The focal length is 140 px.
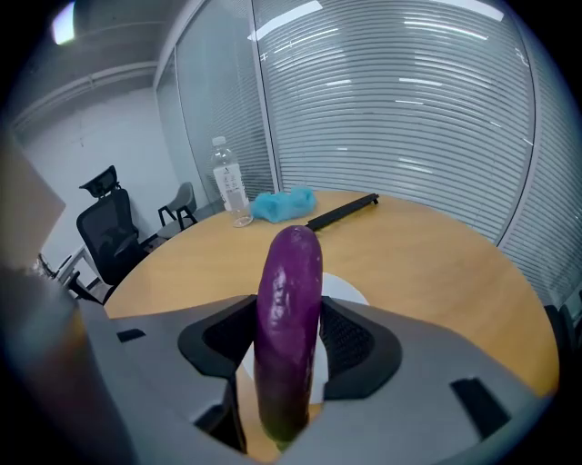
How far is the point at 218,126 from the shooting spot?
78.1cm

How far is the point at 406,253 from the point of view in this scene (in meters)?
0.220

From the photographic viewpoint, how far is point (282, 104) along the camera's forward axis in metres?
0.500

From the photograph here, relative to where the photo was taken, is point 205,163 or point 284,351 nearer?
point 284,351

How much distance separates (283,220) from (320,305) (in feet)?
0.993

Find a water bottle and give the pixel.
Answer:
[229,192]

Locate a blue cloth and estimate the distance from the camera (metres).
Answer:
[282, 204], 0.378 metres

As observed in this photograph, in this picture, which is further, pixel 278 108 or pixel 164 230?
pixel 164 230

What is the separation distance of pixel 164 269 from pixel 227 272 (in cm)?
19.1

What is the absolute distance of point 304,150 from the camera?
1.893 ft

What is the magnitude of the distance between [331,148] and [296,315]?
1.983 feet

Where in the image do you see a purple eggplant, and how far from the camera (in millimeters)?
(289, 318), 74 millimeters

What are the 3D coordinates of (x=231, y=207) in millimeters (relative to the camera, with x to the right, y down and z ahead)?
(-153, -60, 337)

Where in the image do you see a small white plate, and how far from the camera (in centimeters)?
[354,295], 16.4 centimeters

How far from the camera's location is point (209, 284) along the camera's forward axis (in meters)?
0.218

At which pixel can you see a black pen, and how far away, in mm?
[344,210], 332 mm

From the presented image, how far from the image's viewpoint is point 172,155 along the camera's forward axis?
5.089ft

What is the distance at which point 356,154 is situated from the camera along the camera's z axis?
1.515 ft

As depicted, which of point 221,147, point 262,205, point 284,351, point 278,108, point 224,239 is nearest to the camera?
point 284,351

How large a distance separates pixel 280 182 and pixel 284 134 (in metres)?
0.256

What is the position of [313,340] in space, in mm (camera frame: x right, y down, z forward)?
(15, 70, 74)

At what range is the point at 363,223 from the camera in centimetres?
32.1
